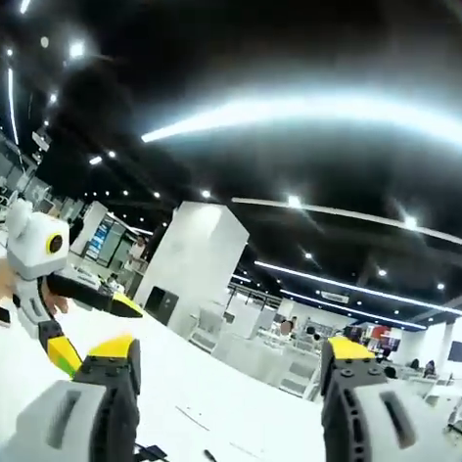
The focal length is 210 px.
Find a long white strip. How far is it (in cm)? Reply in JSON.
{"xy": [266, 265], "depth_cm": 529.5}
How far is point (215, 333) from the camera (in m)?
2.570
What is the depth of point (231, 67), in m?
1.435
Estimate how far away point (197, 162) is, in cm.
311.2
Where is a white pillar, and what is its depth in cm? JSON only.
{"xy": [192, 265], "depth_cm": 314.6}
